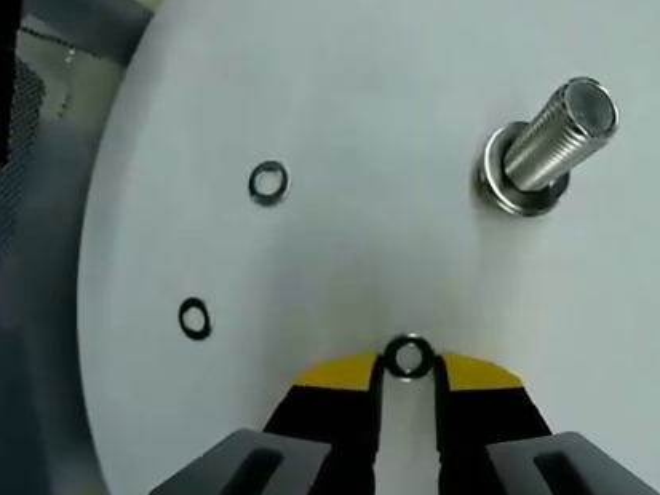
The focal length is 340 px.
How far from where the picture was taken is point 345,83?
0.455ft

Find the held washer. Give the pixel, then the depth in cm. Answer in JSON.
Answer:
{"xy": [409, 358], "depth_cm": 12.3}

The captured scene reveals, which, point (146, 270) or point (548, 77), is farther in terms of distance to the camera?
point (146, 270)

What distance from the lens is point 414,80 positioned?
0.435 feet

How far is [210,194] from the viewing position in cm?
14.7

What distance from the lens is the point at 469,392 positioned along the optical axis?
0.078 metres

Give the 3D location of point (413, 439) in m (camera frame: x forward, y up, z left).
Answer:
(0.120, -0.080, -0.030)

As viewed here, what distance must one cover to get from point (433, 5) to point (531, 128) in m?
0.105

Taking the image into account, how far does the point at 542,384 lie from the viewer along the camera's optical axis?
0.111m

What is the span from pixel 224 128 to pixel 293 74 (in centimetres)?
4.1

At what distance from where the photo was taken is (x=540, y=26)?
0.122 metres

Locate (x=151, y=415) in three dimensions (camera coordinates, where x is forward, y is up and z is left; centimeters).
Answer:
(14.5, -9.0, 9.8)

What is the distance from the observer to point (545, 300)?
114 mm

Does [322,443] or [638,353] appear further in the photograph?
[638,353]

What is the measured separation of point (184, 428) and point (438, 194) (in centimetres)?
16.3

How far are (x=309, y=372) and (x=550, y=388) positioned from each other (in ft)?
0.323

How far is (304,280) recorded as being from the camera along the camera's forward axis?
5.28 inches
